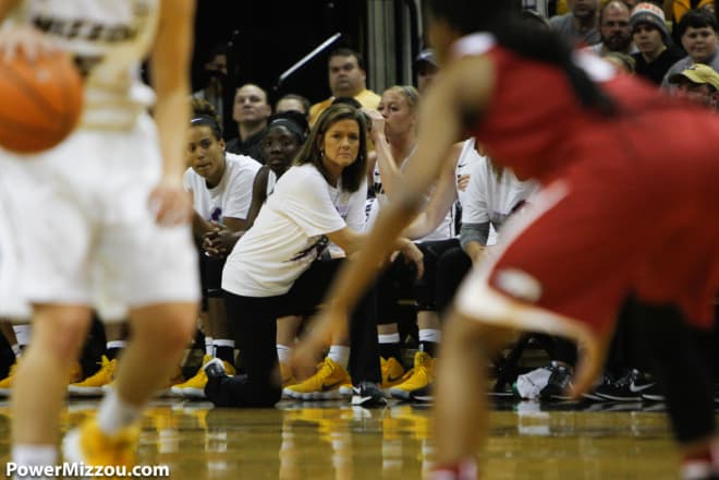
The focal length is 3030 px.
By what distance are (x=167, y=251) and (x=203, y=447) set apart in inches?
188

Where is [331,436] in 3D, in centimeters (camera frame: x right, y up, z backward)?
(-11, -81, -1248)

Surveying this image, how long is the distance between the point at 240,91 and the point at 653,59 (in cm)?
399

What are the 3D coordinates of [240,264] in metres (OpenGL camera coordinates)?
(-0.64, -0.13, -16.37)

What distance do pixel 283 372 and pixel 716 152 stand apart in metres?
11.2

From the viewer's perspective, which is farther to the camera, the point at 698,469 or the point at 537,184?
the point at 537,184

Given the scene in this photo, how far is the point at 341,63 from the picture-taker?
20.2 meters

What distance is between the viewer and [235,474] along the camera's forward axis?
9977mm

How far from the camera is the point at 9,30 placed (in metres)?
6.90

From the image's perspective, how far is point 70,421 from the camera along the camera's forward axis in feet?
48.3

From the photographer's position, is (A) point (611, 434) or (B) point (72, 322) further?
(A) point (611, 434)

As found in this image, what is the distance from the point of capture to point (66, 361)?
23.1 feet

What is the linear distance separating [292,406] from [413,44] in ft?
25.7

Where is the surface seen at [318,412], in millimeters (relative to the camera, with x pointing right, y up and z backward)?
(-204, -861, -15125)

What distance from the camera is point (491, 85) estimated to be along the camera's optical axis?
6289 millimetres

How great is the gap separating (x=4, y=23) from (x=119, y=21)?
33 cm

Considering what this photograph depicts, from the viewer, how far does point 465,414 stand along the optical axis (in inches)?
247

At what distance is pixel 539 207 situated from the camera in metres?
6.31

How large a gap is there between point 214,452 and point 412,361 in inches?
277

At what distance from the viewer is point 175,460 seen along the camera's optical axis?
1077cm

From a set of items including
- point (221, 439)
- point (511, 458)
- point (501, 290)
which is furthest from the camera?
point (221, 439)

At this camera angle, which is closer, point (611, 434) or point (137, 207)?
point (137, 207)

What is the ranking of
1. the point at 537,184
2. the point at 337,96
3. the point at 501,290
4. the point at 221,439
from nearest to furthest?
the point at 501,290
the point at 221,439
the point at 537,184
the point at 337,96
